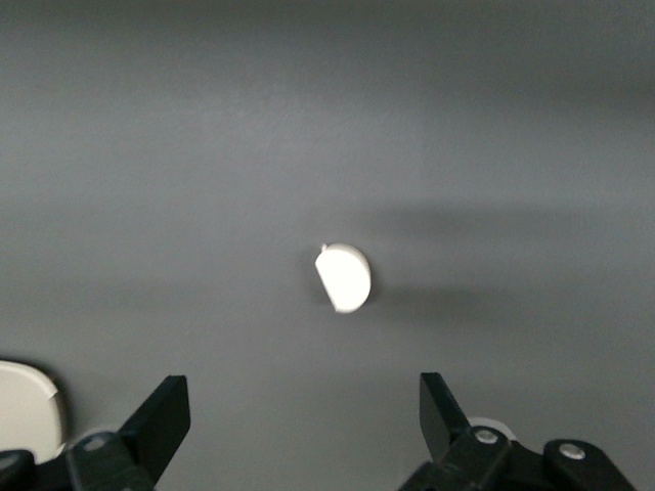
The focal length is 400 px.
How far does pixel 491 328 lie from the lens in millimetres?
411

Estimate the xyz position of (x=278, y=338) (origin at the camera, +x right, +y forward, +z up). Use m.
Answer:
(-0.057, 0.434, -0.096)

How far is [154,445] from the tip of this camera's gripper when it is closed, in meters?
0.061

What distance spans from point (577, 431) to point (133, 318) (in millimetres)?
506

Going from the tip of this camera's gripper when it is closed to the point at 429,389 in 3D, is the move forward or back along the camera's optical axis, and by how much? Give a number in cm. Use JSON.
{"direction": "back", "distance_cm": 2.9}

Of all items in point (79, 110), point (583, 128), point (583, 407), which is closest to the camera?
point (583, 128)

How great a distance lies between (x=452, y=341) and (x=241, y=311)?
0.228 meters

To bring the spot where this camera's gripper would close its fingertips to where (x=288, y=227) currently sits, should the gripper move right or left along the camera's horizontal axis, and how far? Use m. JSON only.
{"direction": "left", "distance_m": 0.033}

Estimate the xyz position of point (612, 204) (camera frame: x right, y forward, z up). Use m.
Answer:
(0.266, 0.371, 0.043)

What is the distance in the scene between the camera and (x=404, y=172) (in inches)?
14.96

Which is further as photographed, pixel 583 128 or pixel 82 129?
pixel 82 129

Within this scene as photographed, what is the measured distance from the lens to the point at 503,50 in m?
0.348

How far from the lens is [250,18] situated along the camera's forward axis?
35.9 cm

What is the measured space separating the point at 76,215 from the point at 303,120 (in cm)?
26.2

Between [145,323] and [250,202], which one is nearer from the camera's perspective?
[250,202]

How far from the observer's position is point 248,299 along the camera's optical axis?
0.425 meters

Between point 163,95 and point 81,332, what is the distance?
0.284 m

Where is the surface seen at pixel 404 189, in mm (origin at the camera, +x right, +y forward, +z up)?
(72, 384, 58)

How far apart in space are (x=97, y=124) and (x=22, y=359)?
0.298 metres

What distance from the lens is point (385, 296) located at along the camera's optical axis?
412 millimetres

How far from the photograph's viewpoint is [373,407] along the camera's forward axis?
445 mm

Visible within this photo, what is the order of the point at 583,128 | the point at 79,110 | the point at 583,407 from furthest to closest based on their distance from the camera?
the point at 583,407 > the point at 79,110 > the point at 583,128

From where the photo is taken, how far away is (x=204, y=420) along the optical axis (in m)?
0.467

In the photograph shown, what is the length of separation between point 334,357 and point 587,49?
0.377 m

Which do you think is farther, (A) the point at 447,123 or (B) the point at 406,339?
(B) the point at 406,339

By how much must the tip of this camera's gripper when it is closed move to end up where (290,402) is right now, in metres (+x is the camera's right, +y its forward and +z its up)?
(-0.036, 0.287, -0.112)

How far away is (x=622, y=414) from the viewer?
1.383 feet
